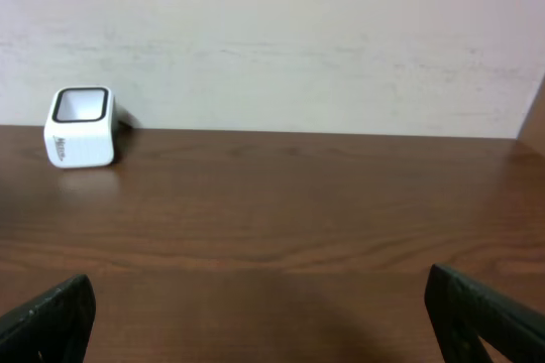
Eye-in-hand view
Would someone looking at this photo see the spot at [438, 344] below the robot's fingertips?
Yes.

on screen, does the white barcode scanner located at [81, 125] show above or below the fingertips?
In the photo, the white barcode scanner located at [81, 125] is above the fingertips.

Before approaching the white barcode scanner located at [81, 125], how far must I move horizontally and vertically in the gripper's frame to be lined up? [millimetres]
It's 242 millimetres left and 47 millimetres down.

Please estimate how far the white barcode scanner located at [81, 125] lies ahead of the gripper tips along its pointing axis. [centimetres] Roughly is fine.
Looks like 37 centimetres.

